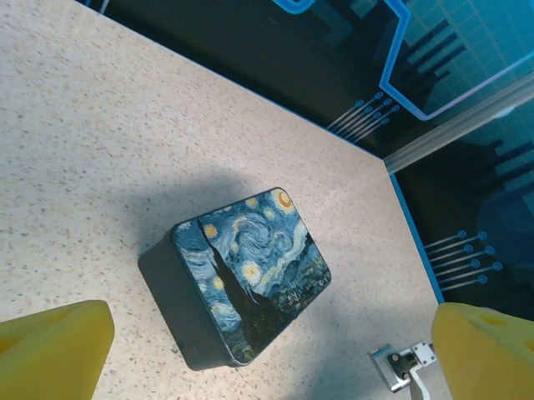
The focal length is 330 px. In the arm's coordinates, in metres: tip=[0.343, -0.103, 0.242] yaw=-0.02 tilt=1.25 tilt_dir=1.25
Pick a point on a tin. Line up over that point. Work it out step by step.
Tin: at (250, 283)
Where the gripper would land: (57, 394)
Offset right in the picture ≈ 0.110 m
Offset up in the picture ≈ 0.092 m
Picture right, in the arm's axes = (cos(yaw), sin(yaw)) = (cos(-0.02), sin(-0.02)) = (1.000, -0.020)
Picture up, in the arm's axes = (-sin(yaw), cos(yaw)) = (0.020, 1.000)
Move = offset right × picture right + offset up × picture up = 0.110 × (1.000, -0.020) + 0.092 × (0.020, 1.000) = (0.112, 0.090) m
Goal = tip + move = (0.343, -0.103) + (0.112, 0.090) = (0.455, -0.013) m
Length of the move = √(0.112² + 0.090²) = 0.144 m
Lined up to begin with (within 0.02 m)? 0.144 ≥ 0.02, so no
